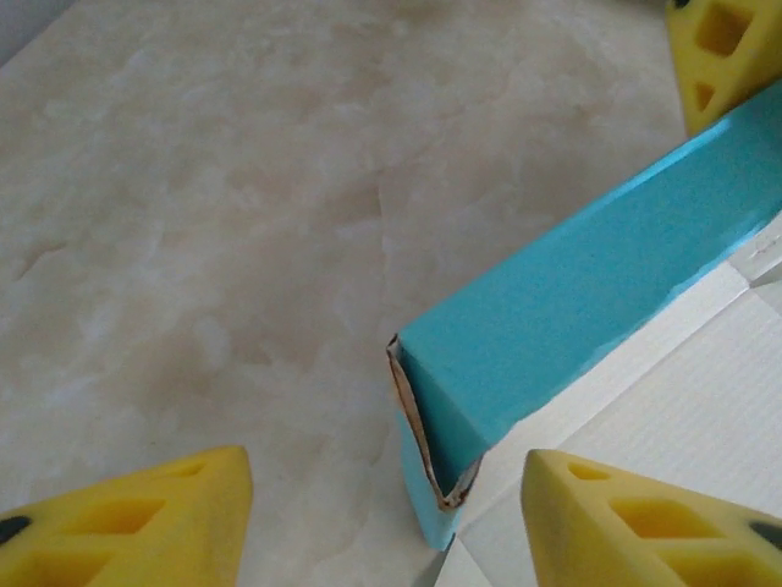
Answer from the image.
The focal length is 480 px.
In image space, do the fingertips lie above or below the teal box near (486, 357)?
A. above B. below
B
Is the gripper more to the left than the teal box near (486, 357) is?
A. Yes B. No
A
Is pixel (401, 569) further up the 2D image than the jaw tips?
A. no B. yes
A
